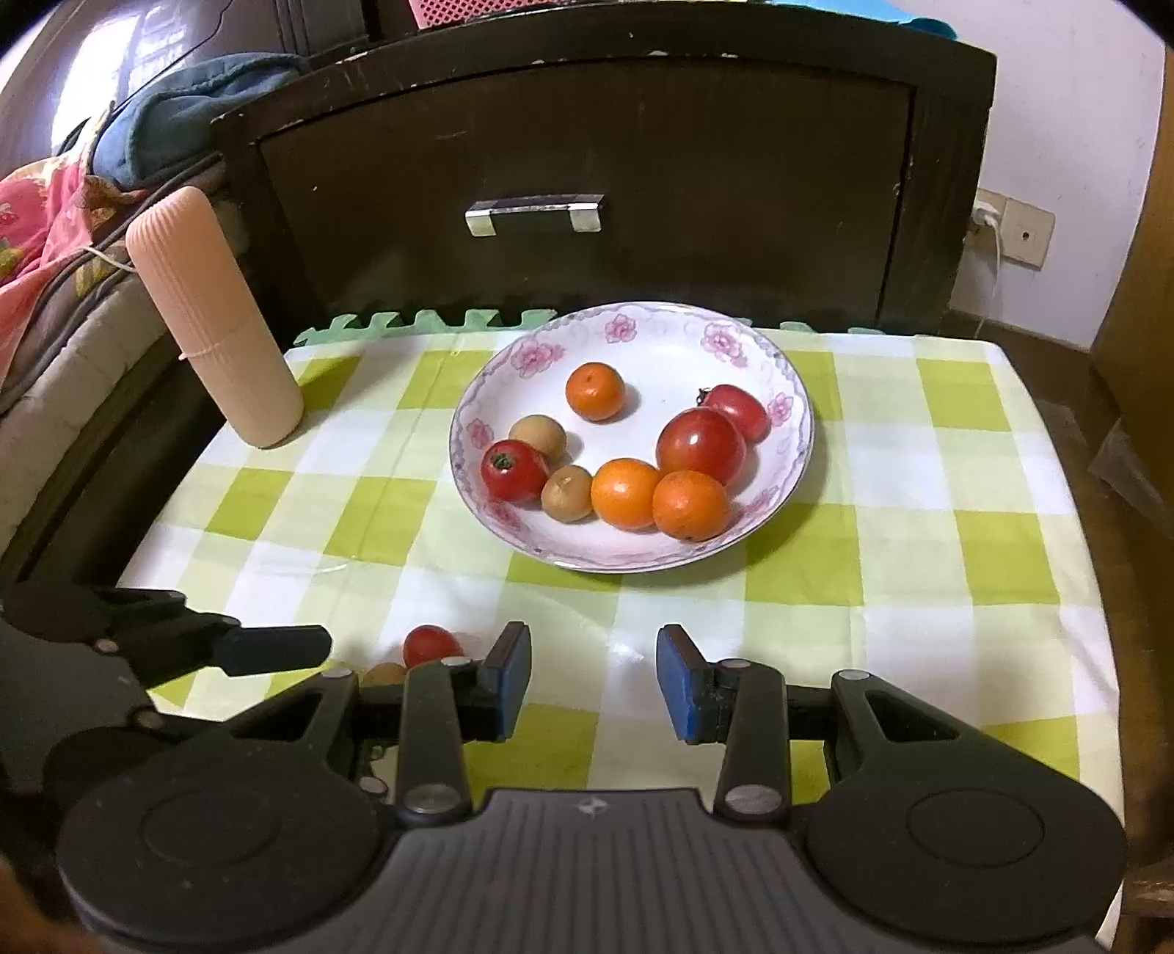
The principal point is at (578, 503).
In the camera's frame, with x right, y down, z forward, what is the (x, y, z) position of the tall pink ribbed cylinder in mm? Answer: [-230, -146, 211]
